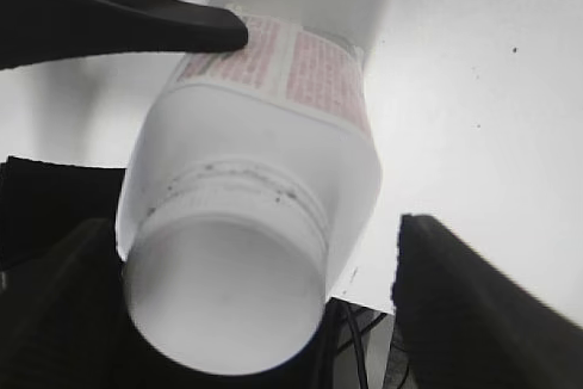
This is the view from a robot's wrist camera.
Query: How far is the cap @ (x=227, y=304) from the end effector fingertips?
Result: The straight-line distance between the gripper tips and the cap @ (x=227, y=304) is 0.5 inches.
